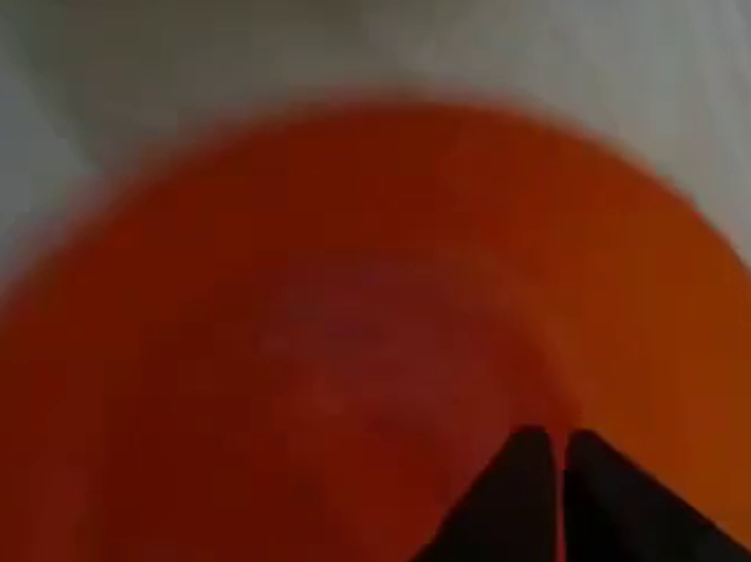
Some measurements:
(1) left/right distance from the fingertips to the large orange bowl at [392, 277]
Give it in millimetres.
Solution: left 26 mm
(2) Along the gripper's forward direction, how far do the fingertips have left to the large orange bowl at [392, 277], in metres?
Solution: about 0.032 m
